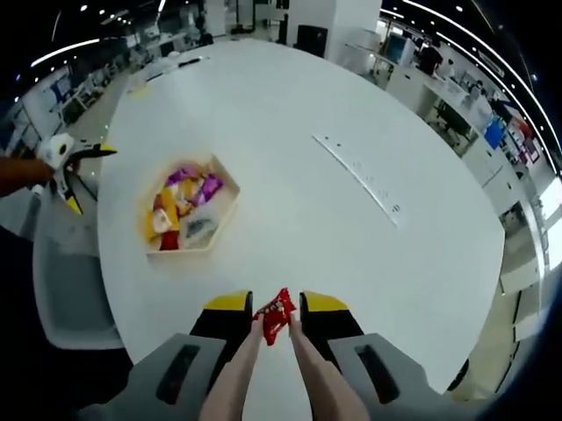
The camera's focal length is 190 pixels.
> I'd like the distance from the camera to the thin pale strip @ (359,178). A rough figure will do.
It's about 37cm away.
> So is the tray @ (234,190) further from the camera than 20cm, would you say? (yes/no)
yes
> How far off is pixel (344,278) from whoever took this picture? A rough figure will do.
About 28cm from the camera.
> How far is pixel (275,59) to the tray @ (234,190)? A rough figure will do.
Approximately 92cm.
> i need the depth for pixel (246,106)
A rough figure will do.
Estimated at 49cm.
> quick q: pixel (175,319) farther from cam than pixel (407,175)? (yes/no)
no
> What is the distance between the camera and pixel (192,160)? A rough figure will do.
The depth is 34cm.
